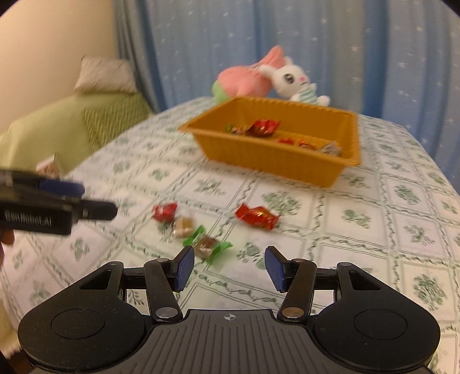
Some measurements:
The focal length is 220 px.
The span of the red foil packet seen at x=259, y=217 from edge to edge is 24 mm.
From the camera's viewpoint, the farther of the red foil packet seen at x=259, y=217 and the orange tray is the orange tray.
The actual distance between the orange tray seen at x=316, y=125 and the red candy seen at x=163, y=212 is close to 331 mm.
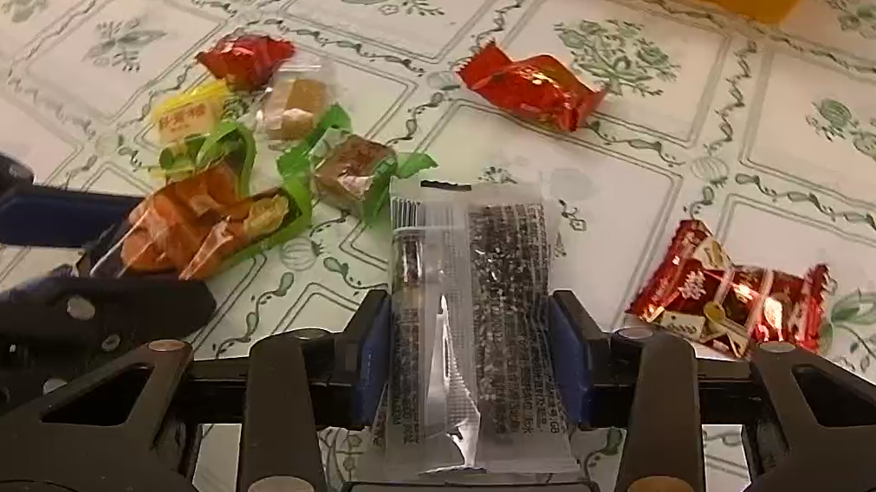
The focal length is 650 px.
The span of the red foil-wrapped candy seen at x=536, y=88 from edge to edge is 22 mm.
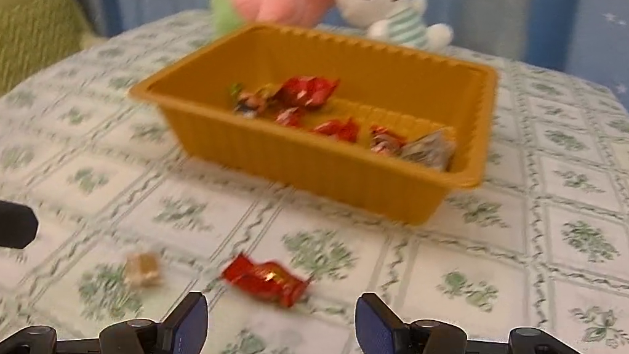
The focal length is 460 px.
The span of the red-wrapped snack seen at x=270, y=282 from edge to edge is 22 mm.
